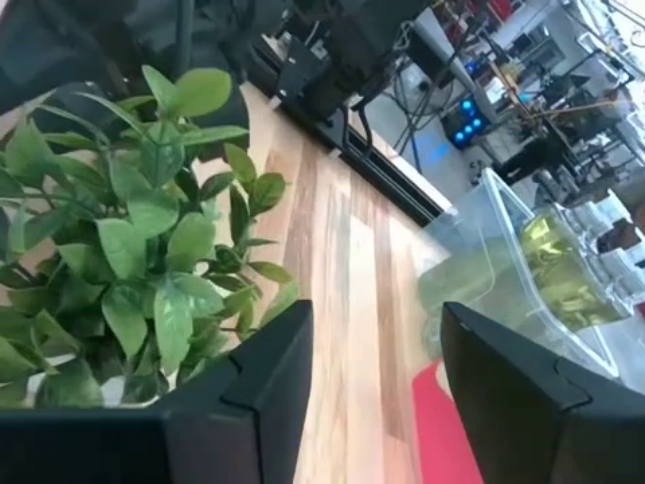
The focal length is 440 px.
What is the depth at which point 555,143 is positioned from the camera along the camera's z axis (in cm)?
432.8

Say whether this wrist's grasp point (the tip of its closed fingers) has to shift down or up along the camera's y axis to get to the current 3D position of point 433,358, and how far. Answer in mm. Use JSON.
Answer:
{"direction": "down", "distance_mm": 117}

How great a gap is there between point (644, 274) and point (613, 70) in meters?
4.715

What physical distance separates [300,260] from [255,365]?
1.220 ft

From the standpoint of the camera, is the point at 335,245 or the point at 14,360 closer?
the point at 14,360

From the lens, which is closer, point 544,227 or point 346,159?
point 544,227

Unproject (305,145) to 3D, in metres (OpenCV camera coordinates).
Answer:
(-0.022, -0.127, 0.582)

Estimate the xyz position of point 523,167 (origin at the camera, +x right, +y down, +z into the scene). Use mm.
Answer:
(2091, -776, 4486)

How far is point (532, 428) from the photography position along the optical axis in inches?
2.57

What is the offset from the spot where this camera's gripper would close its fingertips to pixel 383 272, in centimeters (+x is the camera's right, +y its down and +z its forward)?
(6.3, 1.9, 43.7)

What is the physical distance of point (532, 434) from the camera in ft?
0.214

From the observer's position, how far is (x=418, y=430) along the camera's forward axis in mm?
420

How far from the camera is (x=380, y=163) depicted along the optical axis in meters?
0.686

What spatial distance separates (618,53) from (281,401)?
205.48 inches

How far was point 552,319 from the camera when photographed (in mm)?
416

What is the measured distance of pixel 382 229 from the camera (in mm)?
605

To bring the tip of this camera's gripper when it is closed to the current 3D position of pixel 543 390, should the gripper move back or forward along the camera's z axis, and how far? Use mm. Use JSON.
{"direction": "back", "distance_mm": 46}

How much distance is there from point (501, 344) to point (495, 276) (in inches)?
16.87

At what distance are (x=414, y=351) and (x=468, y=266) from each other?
4.79 inches

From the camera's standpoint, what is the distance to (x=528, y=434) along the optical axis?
66mm

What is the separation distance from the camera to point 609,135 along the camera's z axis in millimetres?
4157

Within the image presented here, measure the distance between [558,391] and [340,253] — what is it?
439 mm

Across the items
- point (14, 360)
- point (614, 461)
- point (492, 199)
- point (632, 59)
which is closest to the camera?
point (614, 461)

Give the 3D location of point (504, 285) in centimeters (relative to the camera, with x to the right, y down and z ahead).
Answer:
(19.4, 4.6, 45.9)

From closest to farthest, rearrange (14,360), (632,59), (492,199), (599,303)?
(14,360)
(599,303)
(492,199)
(632,59)

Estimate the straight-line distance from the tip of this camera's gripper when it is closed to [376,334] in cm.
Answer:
36.7
